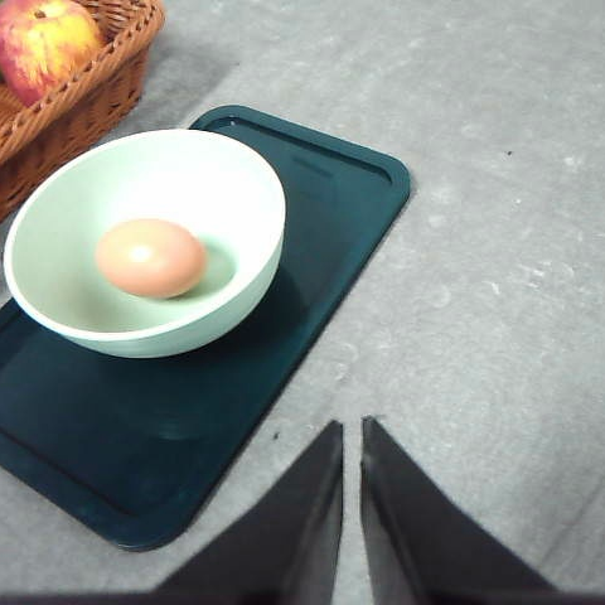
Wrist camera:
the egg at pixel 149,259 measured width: 5.4 cm
